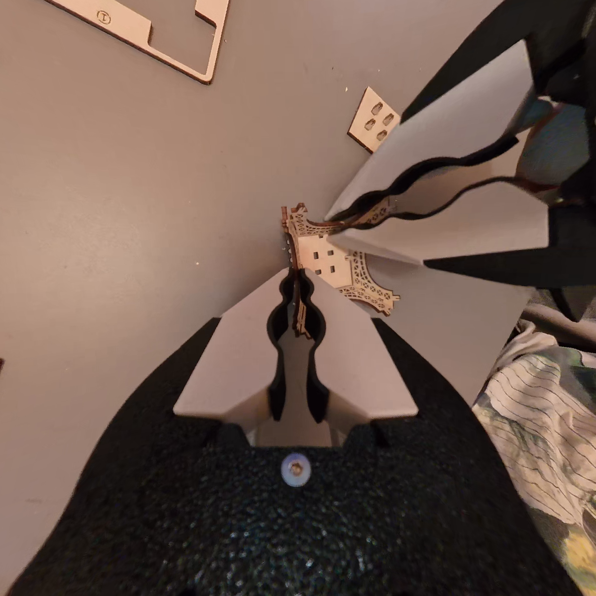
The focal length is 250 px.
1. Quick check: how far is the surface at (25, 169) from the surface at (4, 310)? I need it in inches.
Around 2.4 in.
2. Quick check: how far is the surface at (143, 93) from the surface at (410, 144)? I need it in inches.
Around 4.9 in.
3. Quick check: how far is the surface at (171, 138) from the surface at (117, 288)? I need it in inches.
Around 3.1 in.
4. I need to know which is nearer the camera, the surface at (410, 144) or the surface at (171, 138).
The surface at (410, 144).
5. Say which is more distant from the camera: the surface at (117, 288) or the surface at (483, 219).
The surface at (117, 288).
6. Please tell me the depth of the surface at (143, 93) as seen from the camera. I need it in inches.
Around 4.7 in.
